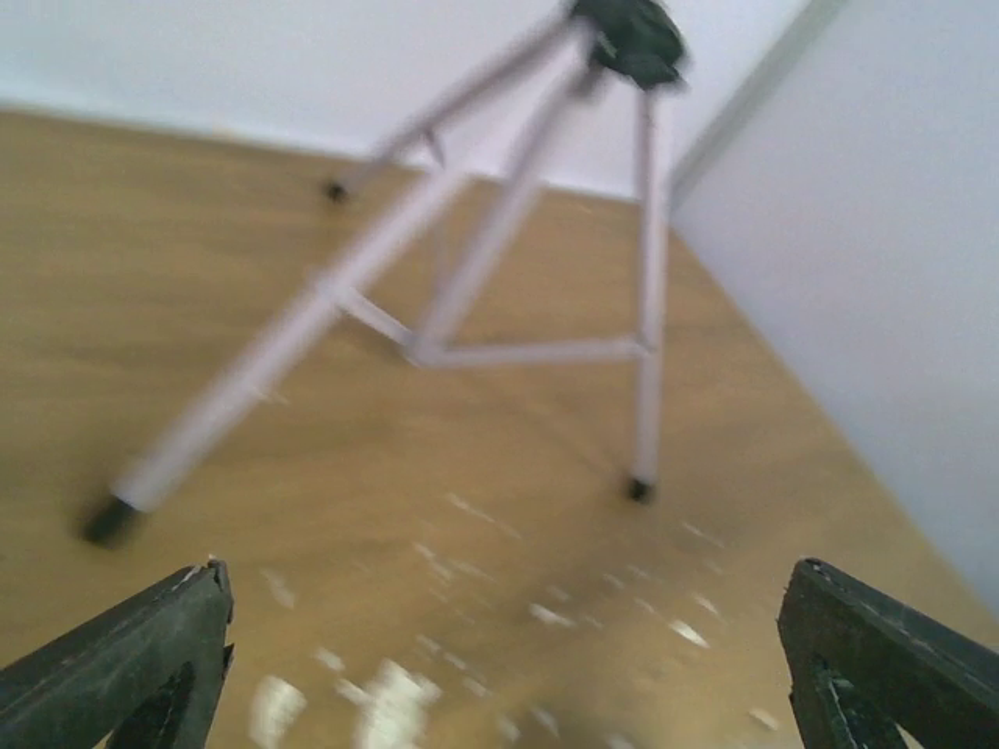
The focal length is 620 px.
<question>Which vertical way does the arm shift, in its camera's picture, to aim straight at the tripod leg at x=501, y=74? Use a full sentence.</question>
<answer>Seen from the hand camera, aiming at the tripod leg at x=501, y=74 calls for a shift up.</answer>
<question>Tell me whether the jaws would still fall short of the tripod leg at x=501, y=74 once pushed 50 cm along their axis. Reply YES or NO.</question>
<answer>NO</answer>
